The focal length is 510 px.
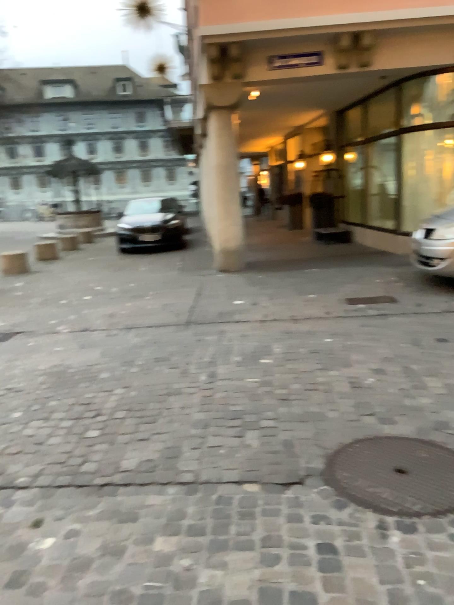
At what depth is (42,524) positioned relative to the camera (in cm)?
220

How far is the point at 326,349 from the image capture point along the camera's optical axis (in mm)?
4148

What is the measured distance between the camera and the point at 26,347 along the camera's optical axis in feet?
15.6

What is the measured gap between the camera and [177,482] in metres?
2.46

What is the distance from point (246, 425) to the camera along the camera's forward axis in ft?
9.79

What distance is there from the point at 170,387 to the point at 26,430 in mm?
984

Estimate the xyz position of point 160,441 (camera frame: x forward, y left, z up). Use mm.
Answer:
(2861, 369, -827)

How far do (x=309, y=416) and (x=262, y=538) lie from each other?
1.12 meters

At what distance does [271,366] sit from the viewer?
387 cm

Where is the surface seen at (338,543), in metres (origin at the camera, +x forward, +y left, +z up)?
(1.96, -0.43, -0.96)

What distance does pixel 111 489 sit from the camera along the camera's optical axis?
244 centimetres

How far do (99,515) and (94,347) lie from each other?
8.28 feet

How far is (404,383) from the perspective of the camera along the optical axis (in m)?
3.39

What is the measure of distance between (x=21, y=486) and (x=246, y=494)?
1.13 m

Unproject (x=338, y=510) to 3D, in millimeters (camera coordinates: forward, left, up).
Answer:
(2164, -480, -919)

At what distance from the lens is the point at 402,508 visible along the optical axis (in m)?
2.16

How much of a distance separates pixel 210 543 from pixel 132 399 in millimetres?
1587

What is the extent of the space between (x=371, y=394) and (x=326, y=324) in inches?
65.6
